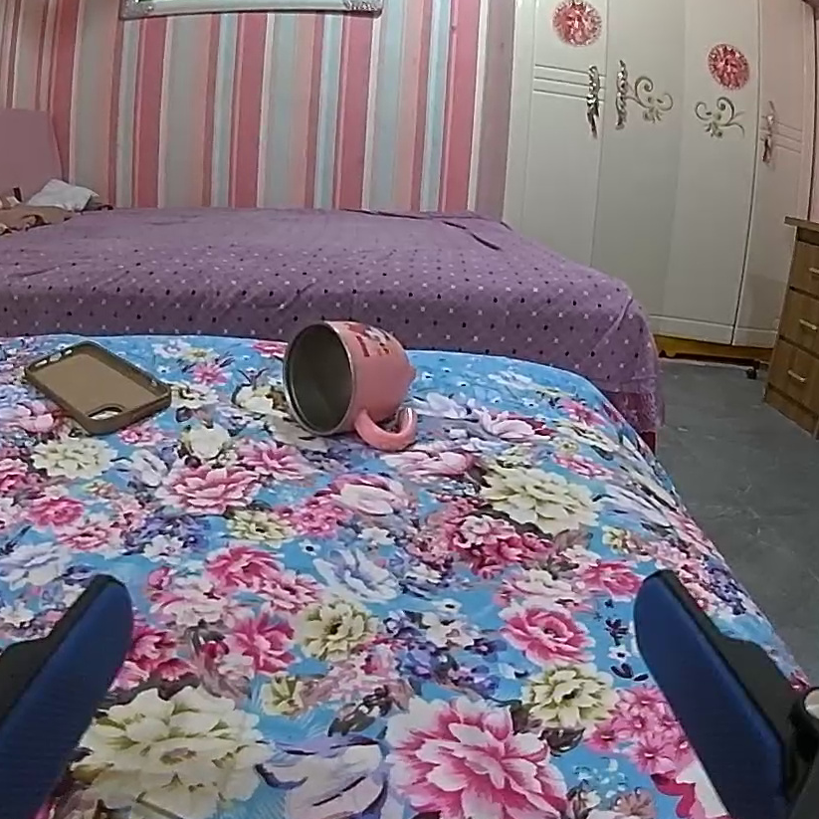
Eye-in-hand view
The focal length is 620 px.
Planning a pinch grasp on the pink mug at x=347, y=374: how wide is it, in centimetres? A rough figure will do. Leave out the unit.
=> 9
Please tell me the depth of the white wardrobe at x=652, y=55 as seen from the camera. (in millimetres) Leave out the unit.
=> 2145
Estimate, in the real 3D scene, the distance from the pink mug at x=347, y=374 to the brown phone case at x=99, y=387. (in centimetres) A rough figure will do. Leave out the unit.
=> 21
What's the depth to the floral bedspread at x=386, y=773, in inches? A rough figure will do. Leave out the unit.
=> 7
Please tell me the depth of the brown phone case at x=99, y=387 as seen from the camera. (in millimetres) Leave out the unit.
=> 463
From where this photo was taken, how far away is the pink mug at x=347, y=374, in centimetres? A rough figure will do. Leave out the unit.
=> 43
